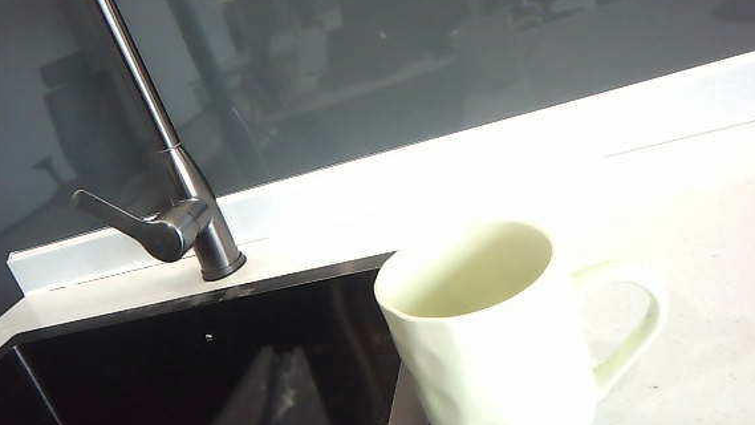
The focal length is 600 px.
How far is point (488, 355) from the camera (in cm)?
25.7
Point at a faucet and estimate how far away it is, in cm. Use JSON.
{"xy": [193, 221], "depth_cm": 58.2}
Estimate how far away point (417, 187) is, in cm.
61.4
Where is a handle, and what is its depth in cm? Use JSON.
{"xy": [622, 357], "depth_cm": 28.2}
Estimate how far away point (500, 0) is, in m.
0.56
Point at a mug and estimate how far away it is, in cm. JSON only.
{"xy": [482, 315], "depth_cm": 25.1}
